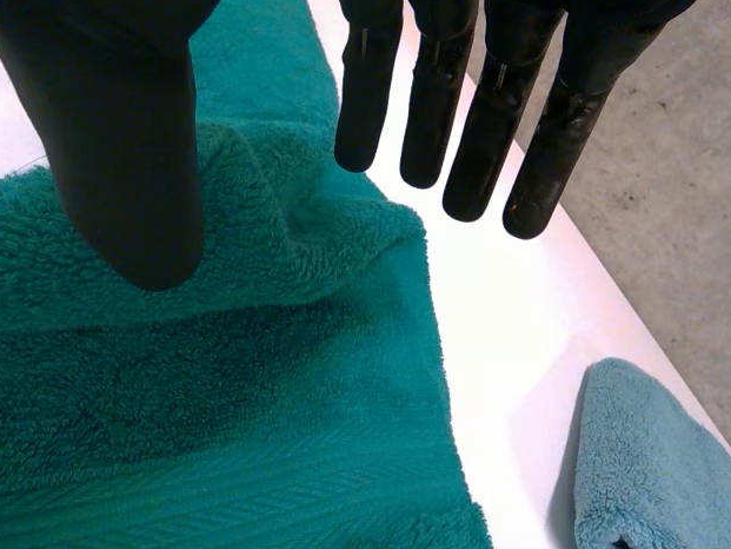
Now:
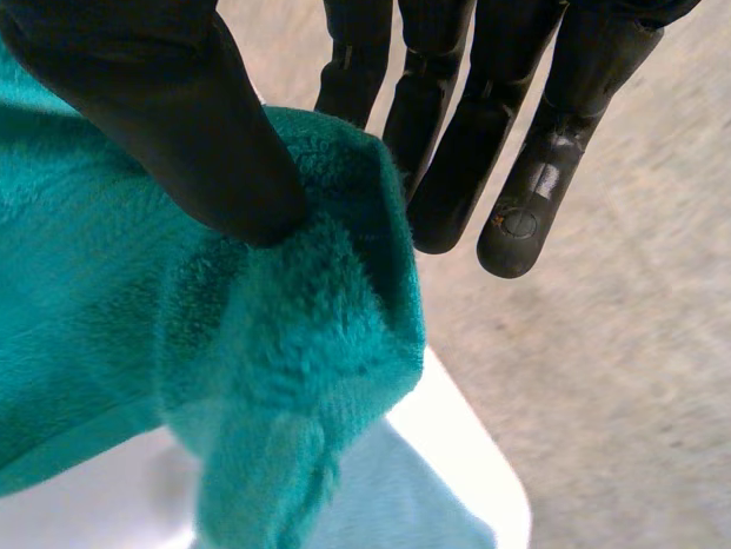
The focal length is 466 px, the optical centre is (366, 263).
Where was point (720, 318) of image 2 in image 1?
out of view
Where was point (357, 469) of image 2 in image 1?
[689, 455]
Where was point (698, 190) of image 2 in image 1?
out of view
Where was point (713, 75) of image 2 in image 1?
out of view
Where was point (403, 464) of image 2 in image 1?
[721, 458]
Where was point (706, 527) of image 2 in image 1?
out of view
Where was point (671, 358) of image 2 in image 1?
out of view
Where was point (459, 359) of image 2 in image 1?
[693, 354]
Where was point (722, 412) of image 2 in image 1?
out of view
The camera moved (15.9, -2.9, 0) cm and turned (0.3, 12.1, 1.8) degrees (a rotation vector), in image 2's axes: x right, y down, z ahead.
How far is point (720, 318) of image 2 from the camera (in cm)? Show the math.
Match in image 1: out of view, so can't triangulate
Depth ≈ 53.0 cm
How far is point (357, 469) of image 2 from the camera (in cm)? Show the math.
Match in image 1: (689, 455)
Lens distortion: small
Corrected for the turn = (689, 455) rotated by (-0.3, -12.1, -1.8) degrees = (566, 429)
Disparity in x = 566 − 357 = 209 px
Pixels from centre = 566 − 366 = 200 px
Depth = (focal length × move right − pixels from centre × move ahead) / disparity = (466 × 15.9 − 200 × 0) / 209 = (7409.4 − 0) / 209 = 7409.4 / 209 = 35.5 cm
